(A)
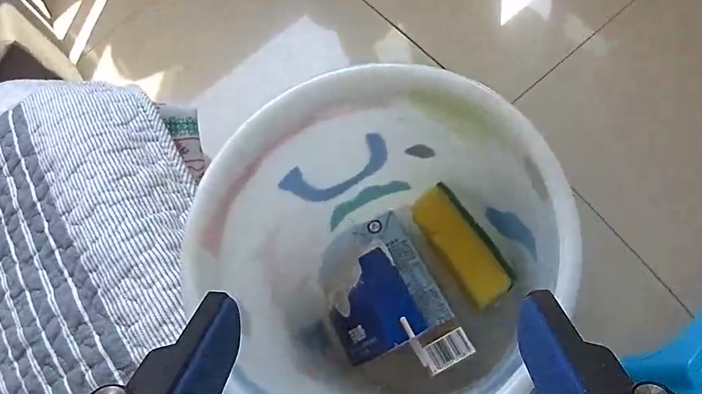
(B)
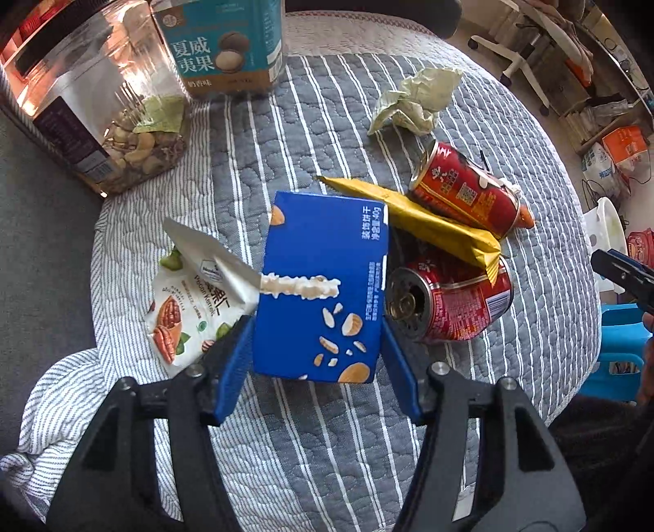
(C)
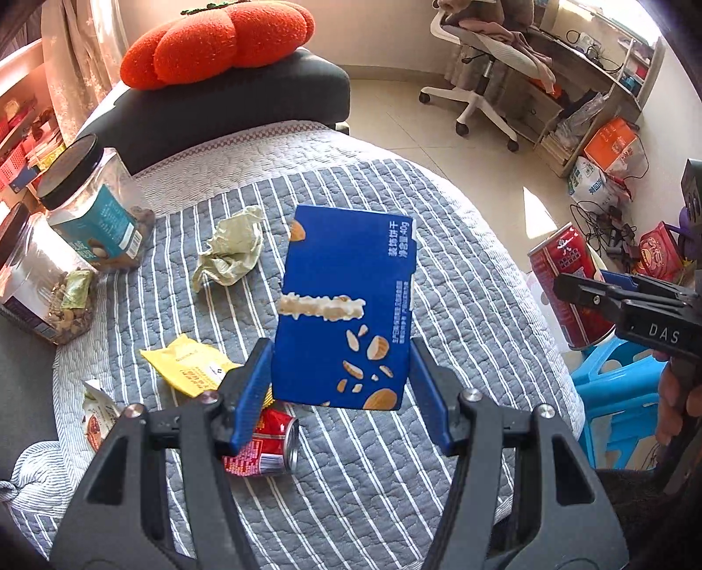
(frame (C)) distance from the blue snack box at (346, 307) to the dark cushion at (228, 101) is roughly 0.42 m
